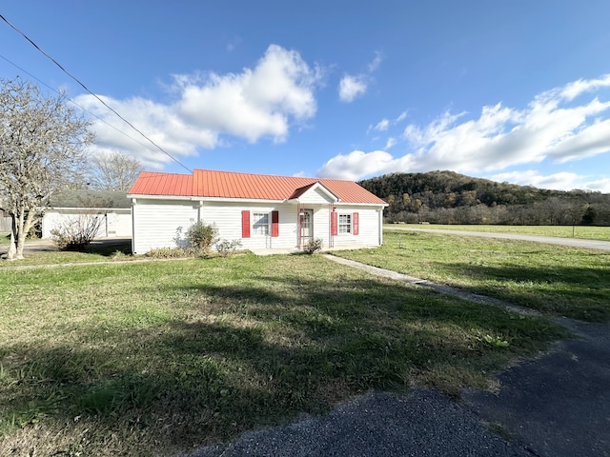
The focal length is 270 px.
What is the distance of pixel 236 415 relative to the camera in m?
2.26

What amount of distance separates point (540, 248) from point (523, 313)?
1270cm

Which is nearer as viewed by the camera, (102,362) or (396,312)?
(102,362)

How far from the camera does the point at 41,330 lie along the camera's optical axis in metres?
3.92

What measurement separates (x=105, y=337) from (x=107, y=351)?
513 mm

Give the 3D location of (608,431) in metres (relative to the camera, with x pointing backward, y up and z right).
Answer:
(-2.13, -1.59, 2.37)

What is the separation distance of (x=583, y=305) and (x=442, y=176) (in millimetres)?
71626

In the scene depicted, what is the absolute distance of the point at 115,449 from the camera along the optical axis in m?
1.91

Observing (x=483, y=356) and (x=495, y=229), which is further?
(x=495, y=229)

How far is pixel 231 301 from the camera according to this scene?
5.45 metres

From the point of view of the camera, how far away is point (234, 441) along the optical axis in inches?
78.4

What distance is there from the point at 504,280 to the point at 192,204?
1206 cm

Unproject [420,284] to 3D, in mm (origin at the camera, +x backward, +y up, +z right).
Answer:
(-7039, -1441, 2994)

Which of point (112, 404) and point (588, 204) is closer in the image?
point (112, 404)

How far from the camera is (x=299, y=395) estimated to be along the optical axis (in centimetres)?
251

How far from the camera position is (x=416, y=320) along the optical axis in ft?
14.5

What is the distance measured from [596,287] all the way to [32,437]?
1026 centimetres

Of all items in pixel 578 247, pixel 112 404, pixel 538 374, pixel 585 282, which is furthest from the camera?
pixel 578 247

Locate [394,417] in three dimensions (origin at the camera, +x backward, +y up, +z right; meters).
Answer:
(-2.27, -1.58, 0.74)

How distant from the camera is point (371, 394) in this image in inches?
102

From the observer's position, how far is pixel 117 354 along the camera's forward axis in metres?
3.23

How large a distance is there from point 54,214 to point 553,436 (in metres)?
28.9

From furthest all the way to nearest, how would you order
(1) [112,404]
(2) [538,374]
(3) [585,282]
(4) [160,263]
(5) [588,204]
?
(5) [588,204] → (4) [160,263] → (3) [585,282] → (2) [538,374] → (1) [112,404]
